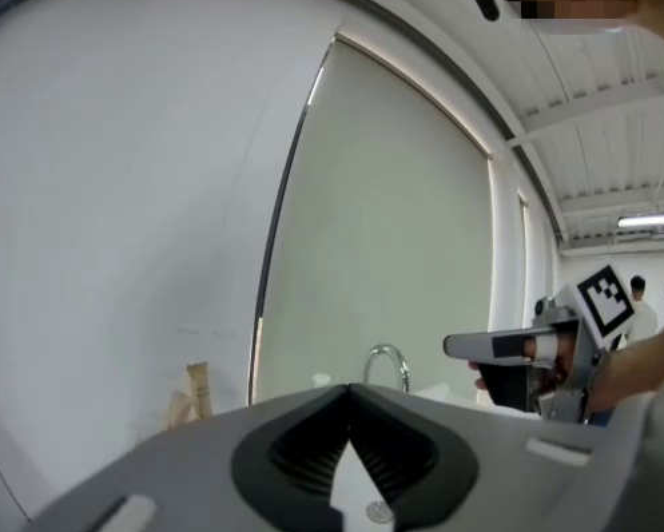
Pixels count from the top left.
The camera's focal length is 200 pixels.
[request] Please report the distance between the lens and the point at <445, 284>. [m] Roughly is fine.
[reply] 0.94
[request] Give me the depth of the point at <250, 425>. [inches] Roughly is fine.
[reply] 2
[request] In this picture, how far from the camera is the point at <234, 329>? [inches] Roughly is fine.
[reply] 15
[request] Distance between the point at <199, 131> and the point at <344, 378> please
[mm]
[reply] 828
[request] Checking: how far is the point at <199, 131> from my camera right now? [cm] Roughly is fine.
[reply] 38
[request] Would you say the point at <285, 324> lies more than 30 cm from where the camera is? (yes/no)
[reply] yes
